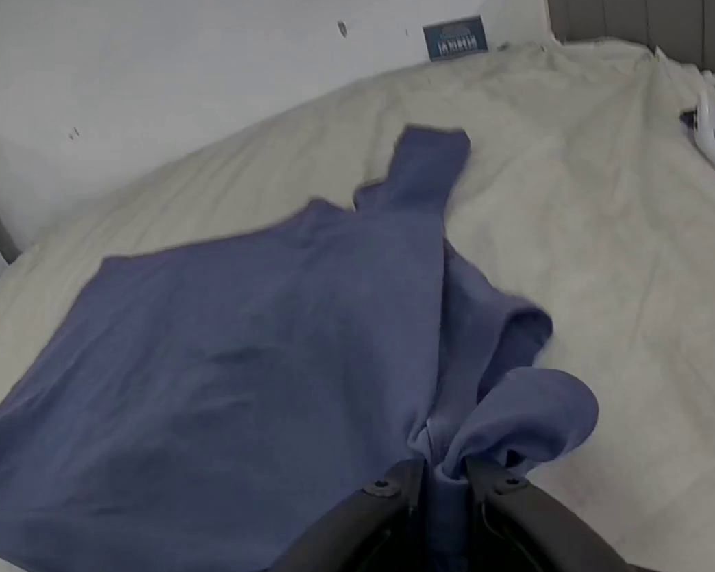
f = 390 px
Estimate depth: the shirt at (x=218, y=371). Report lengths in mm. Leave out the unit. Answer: 273
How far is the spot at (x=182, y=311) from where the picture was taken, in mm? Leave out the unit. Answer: 350
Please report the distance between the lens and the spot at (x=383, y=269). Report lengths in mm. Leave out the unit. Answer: 265
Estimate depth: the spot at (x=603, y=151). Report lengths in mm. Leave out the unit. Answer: 314
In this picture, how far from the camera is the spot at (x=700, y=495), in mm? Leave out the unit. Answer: 105
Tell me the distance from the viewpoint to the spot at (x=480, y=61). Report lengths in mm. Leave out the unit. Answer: 801
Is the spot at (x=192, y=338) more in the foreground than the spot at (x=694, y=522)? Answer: No.
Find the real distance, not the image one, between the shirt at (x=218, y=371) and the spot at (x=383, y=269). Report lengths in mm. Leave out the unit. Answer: 141
